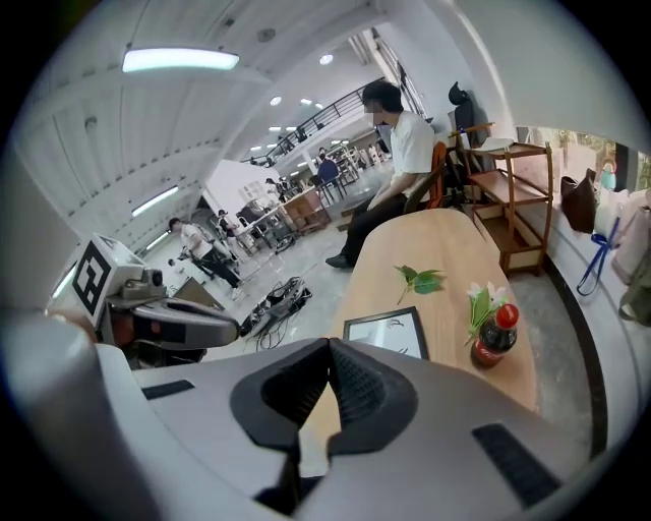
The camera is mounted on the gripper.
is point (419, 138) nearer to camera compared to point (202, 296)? Yes.
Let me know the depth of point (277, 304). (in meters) The scene depth at point (277, 304) is 1.33 m.
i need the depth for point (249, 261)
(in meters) From the lens, point (249, 261) is about 3.96 m away.
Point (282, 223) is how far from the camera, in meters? In camera coordinates, point (282, 223) has a depth of 3.54 m.
